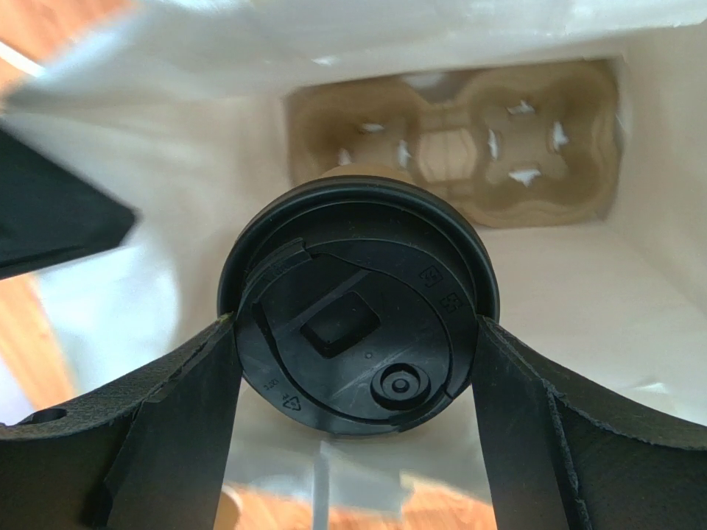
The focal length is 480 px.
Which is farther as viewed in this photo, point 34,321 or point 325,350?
point 34,321

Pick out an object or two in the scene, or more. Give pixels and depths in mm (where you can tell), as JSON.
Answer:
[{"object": "bag", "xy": [702, 221]}, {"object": "carrier", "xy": [454, 138], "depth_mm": 323}, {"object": "takeout coffee", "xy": [357, 304], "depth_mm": 134}]

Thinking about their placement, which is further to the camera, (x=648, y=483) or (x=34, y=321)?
(x=34, y=321)

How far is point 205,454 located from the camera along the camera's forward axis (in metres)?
0.109

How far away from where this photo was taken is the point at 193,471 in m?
0.102

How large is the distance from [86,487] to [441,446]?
0.121 metres

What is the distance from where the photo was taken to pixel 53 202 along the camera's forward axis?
129mm

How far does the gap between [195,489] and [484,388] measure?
0.077 meters

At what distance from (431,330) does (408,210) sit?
1.37 inches

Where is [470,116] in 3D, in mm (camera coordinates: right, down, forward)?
(79, -99, 318)

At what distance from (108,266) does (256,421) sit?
8.5 centimetres

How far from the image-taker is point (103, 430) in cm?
6.7

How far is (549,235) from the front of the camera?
0.324m

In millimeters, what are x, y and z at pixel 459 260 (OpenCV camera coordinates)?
(31, -1, 137)

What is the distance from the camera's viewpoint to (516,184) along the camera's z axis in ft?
1.076

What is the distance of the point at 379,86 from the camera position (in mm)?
317

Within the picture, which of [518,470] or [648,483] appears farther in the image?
[518,470]

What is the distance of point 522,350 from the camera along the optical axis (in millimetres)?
114
